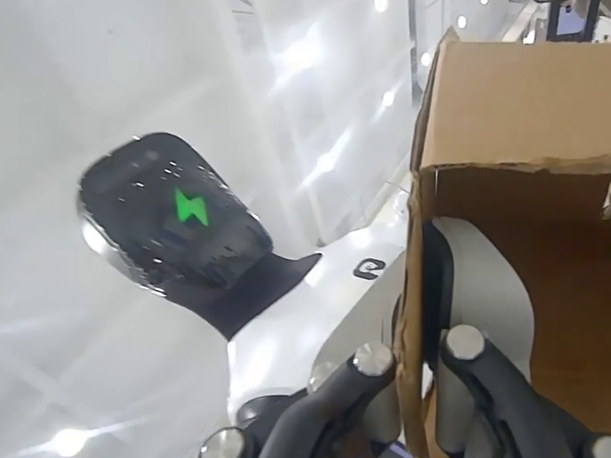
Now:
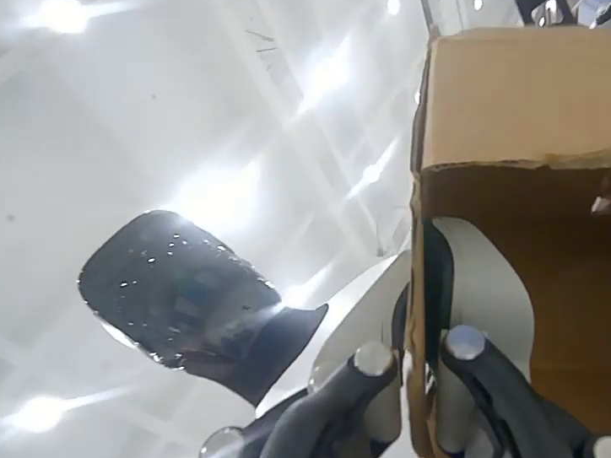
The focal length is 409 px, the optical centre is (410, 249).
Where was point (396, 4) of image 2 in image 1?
[383, 2]
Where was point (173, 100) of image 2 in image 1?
[133, 40]
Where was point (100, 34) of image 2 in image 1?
out of view
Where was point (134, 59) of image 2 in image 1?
out of view
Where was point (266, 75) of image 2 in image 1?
[238, 39]
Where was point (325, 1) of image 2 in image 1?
out of view
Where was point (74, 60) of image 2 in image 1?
out of view
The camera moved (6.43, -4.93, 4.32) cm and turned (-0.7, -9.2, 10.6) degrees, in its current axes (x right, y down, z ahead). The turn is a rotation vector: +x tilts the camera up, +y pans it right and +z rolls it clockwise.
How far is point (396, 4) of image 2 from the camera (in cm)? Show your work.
Match in image 1: (383, 2)
Lens distortion: small
Without the rotation = (383, 2) rotated by (0.7, 9.2, -10.6) degrees = (403, 0)
Shift in x = 403 - 396 = 7 px, too small to triangulate
Estimated depth ≈ 531.1 cm
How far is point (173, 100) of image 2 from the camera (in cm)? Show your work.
Match in image 1: (133, 40)
Lens distortion: too large to triangulate
Estimated depth ≈ 353.4 cm
